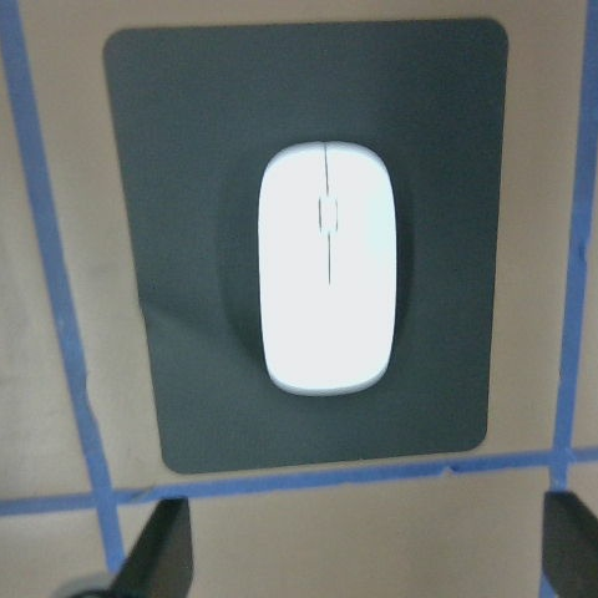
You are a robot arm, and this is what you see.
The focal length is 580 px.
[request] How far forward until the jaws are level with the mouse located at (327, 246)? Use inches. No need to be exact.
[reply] 3 inches
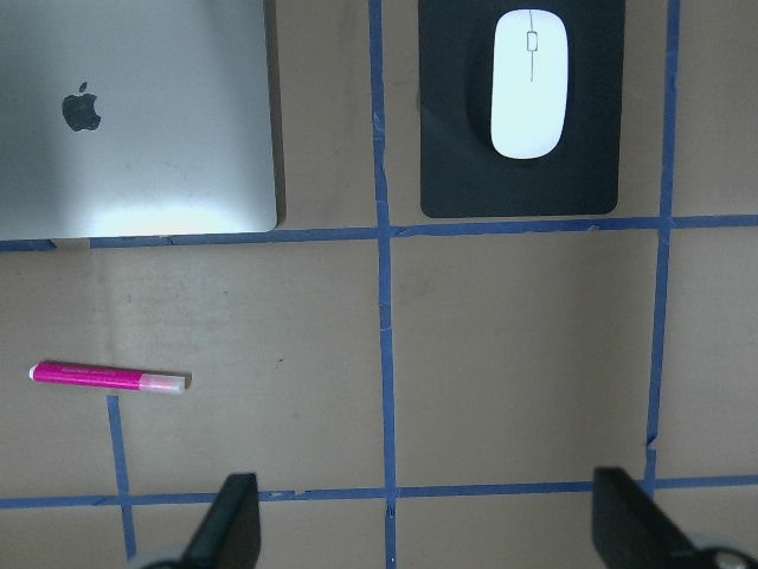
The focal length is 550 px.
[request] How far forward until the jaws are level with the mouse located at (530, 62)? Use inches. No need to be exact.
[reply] 11 inches
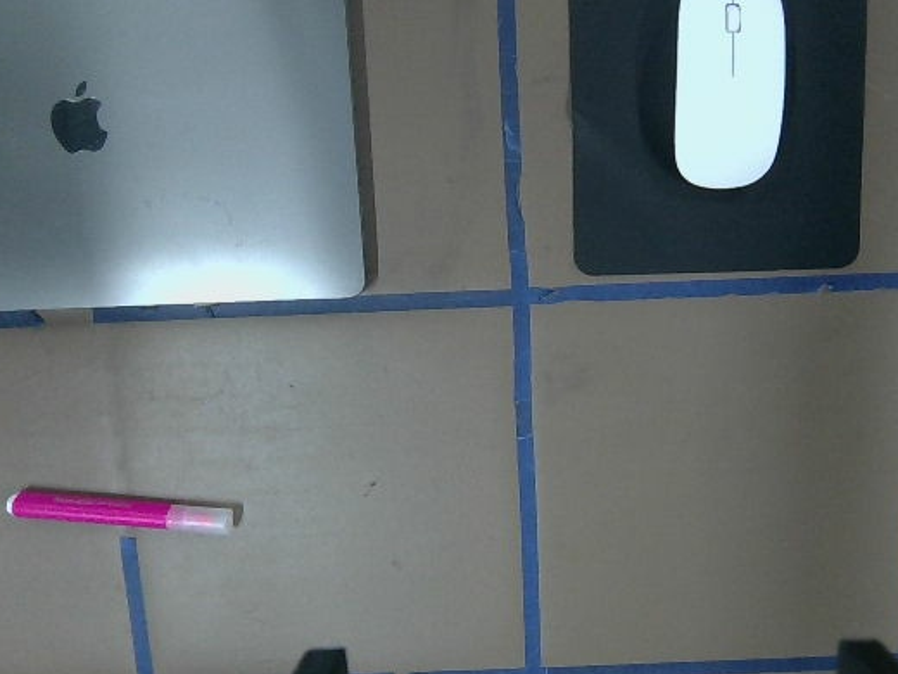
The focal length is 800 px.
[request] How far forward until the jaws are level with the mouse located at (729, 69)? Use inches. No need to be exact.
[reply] 11 inches
